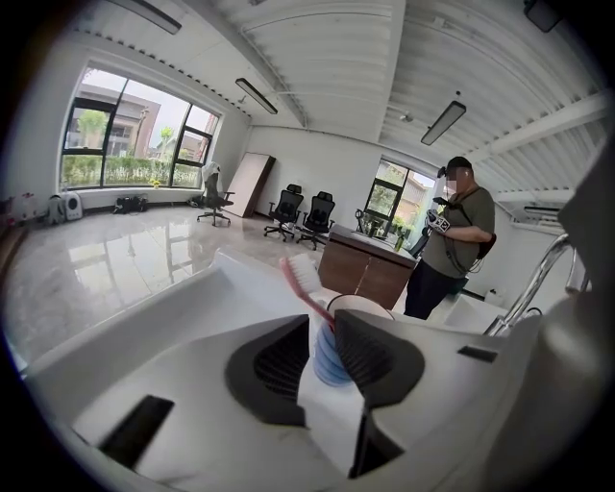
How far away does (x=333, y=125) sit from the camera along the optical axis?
259.3 centimetres

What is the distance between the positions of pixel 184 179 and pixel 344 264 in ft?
12.115

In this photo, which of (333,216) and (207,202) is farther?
(333,216)

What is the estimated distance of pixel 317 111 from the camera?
225.4 centimetres

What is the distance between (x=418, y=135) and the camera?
192.2 cm

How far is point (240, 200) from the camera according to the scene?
9.927 feet

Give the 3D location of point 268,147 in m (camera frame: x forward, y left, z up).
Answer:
(3.130, 1.112, 2.392)

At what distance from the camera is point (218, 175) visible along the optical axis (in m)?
1.937

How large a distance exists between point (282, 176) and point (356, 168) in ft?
5.583

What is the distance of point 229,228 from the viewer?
7.476ft

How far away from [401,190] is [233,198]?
389.5 centimetres

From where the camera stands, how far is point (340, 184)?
308.1cm

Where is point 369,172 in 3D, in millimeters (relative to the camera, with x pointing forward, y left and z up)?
(2915, -1250, 1582)

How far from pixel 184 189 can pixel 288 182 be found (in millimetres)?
2326

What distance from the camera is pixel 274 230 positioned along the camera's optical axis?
2.628m

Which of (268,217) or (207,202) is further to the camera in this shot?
(268,217)

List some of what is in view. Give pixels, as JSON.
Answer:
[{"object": "pink toothbrush", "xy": [301, 276]}, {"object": "cup", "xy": [329, 360]}]

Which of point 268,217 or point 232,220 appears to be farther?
point 268,217
